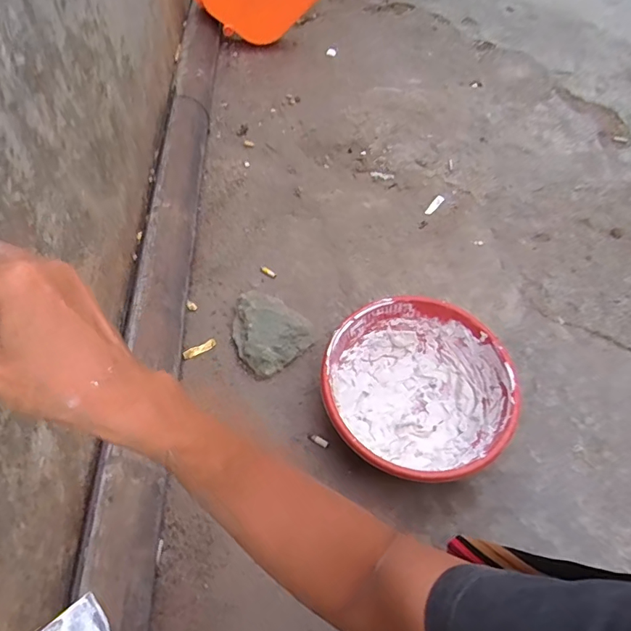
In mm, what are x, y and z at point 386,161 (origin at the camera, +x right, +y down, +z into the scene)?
(156, -337, 1053)

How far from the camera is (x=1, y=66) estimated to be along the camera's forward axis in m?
0.422

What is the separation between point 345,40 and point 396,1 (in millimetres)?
329

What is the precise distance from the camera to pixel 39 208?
1.587 ft

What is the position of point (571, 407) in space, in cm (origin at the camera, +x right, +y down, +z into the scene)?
(39.5, 14.1, 74.1)

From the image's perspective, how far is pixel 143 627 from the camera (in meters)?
0.523

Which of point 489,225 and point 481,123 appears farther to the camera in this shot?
point 481,123

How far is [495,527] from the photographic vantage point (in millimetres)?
643

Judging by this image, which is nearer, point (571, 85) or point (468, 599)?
point (468, 599)

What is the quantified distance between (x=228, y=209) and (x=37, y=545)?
644 millimetres

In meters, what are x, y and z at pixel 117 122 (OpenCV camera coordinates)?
(-0.295, -0.289, 0.719)

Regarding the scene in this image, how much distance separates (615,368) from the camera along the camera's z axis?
0.797 metres

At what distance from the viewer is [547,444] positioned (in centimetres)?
70.0

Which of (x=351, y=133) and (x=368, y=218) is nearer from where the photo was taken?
(x=368, y=218)

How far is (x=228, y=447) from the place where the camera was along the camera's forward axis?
27.8cm

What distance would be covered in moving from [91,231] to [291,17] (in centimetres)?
87.6

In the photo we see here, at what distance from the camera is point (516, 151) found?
43.34 inches

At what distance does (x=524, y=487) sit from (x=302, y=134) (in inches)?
33.08

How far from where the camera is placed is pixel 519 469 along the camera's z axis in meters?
0.683

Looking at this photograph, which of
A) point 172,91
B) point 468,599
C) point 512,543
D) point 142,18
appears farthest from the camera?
point 172,91

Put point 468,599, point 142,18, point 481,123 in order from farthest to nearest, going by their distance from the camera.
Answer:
1. point 481,123
2. point 142,18
3. point 468,599

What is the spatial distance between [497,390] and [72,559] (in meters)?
0.569

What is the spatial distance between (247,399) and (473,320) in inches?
13.96
